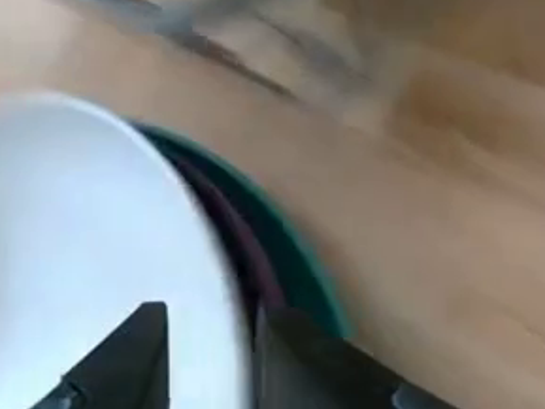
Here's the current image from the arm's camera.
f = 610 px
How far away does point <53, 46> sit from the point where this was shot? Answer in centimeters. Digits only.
31.1
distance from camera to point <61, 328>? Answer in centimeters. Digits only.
23.7
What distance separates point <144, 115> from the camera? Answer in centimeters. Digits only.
28.4
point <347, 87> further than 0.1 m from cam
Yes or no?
yes
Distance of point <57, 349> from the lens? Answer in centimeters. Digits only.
23.7
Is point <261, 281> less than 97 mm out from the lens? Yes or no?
no
